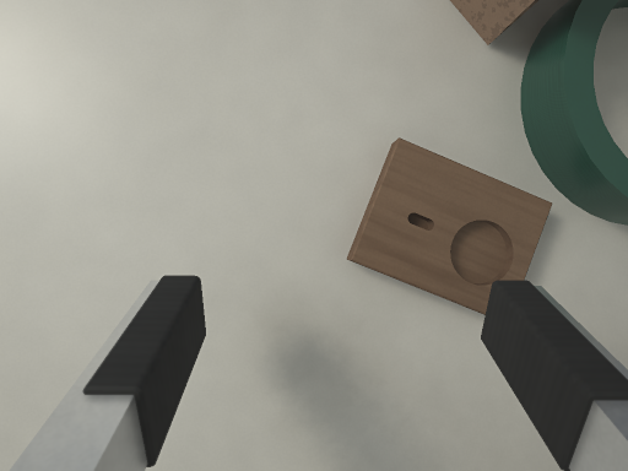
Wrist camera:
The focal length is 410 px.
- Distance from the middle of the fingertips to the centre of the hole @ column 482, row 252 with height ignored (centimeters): 5.5
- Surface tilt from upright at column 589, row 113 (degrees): 90
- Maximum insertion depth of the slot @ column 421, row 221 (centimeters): 0.5
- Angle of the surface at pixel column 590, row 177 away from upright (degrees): 0
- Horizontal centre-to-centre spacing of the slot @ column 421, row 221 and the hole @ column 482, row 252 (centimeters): 2.4
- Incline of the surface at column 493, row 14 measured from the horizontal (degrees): 90
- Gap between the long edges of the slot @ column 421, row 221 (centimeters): 0.4
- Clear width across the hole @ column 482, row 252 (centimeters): 2.3
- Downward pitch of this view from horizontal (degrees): 85
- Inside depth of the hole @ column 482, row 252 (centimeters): 0.5
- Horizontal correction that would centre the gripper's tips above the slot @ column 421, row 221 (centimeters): 4.0
